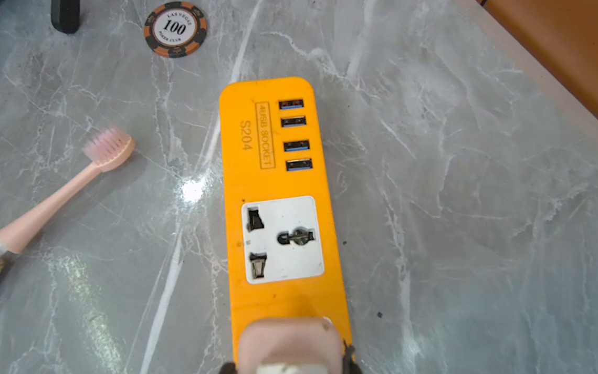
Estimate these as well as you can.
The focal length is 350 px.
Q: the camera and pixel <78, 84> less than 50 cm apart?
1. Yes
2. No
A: 1.
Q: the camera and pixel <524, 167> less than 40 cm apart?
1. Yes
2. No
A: 1.
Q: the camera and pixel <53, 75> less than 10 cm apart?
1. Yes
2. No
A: 2.
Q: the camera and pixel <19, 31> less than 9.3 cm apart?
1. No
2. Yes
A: 1.
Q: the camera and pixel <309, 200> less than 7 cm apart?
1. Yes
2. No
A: 2.
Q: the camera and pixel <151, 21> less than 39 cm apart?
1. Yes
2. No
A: 1.
